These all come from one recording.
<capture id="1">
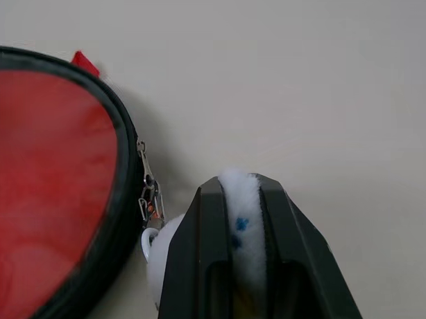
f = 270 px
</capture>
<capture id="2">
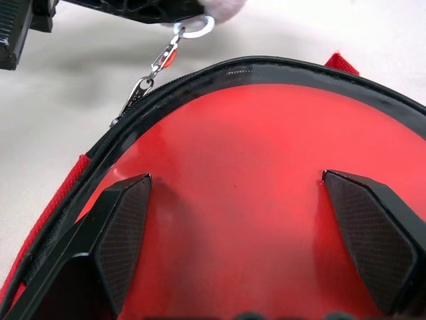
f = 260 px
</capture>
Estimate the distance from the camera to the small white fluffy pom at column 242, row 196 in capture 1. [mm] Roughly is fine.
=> 75 mm
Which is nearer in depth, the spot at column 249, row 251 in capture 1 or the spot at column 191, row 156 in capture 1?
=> The spot at column 249, row 251 in capture 1
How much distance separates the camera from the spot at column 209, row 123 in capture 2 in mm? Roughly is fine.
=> 120 mm
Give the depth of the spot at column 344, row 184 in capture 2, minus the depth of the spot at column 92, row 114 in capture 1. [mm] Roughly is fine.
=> -43 mm
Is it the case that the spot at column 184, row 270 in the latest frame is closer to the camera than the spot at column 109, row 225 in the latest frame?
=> No
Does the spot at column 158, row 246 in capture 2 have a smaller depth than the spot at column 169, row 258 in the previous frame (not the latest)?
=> No
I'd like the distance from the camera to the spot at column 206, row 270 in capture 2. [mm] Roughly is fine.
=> 88 mm
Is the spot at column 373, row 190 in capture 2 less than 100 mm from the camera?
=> Yes
